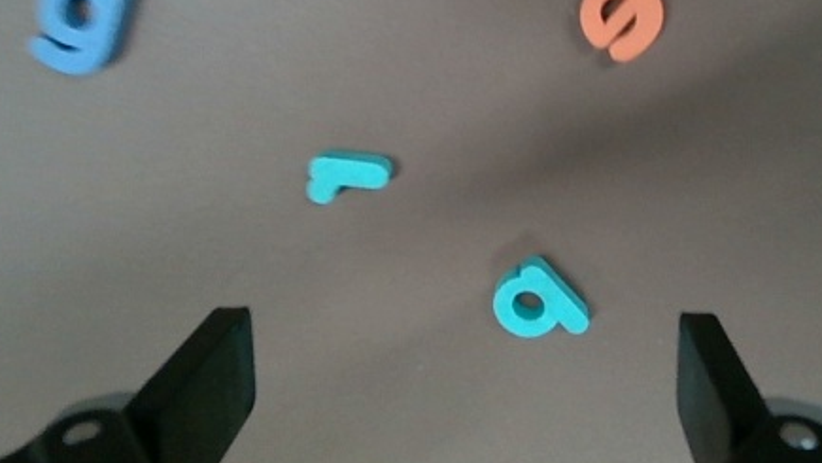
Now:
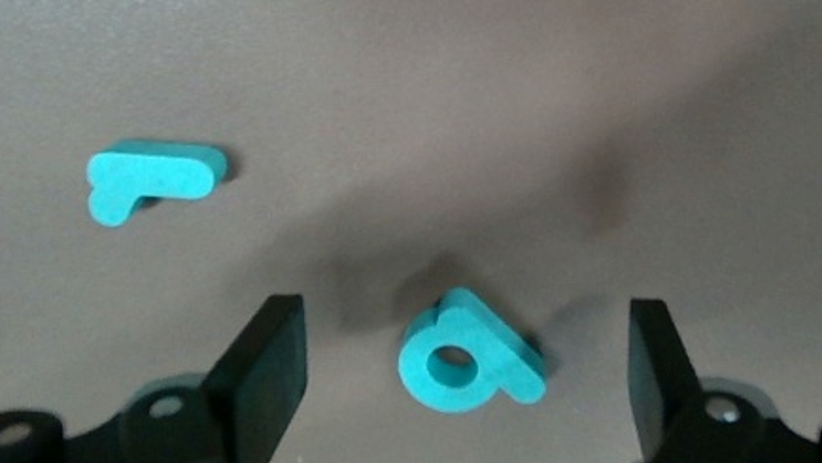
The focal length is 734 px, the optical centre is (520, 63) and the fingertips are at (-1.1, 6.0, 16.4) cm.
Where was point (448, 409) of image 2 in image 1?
[524, 334]
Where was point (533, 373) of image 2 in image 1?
[581, 313]
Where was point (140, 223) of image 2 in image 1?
[340, 202]
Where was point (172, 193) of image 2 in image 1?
[360, 184]
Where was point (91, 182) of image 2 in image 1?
[311, 175]
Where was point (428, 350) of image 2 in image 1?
[513, 294]
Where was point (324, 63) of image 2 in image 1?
[457, 106]
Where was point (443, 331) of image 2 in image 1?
[523, 282]
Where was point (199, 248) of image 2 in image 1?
[372, 220]
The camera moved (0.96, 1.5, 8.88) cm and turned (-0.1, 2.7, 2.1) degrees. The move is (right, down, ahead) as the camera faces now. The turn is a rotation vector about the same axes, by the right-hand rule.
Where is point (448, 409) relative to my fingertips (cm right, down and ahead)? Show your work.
In image 1: (524, 334)
Lens distortion: small
Corrected for the turn = (524, 334) rotated by (0.1, -2.7, -2.1) degrees = (499, 333)
Parallax in y = 333 − 409 = -76 px
Pixels from centre = 333 − 63 = 270 px
Depth = (focal length × move down − pixels from centre × move ahead) / parallax = (734 × 1.5 − 270 × 8.88) / (-76) = (1101 − 2397.6) / (-76) = -1296.6 / (-76) = 17.1 cm
Right of the camera = (x − centre x) × depth / focal length = (448 − 520) × 17.1 / 734 = -1.7 cm
Down from the camera = (y − centre y) × depth / focal length = (409 − 63) × 17.1 / 734 = 8.1 cm
From the fingertips = (right, down, depth) − fingertips = (-1.7, 8.1, 17.1) − (-1.1, 6.0, 16.4) = (-0.6, 2.1, 0.7) cm
Between the fingers? no
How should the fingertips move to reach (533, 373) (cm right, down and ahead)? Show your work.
In image 1: (581, 313)
Lens distortion: small
Corrected for the turn = (581, 313) rotated by (0.1, -2.7, -2.1) degrees = (555, 309)
Parallax in y = 309 − 373 = -64 px
Pixels from centre = 309 − 63 = 246 px
Depth = (focal length × move down − pixels from centre × move ahead) / parallax = (734 × 1.5 − 246 × 8.88) / (-64) = (1101 − 2184.48) / (-64) = -1083.48 / (-64) = 16.9 cm
Right of the camera = (x − centre x) × depth / focal length = (533 − 520) × 16.9 / 734 = 0.3 cm
Down from the camera = (y − centre y) × depth / focal length = (373 − 63) × 16.9 / 734 = 7.1 cm
From the fingertips = (right, down, depth) − fingertips = (0.3, 7.1, 16.9) − (-1.1, 6.0, 16.4) = (1.4, 1.1, 0.5) cm
Between the fingers? maybe
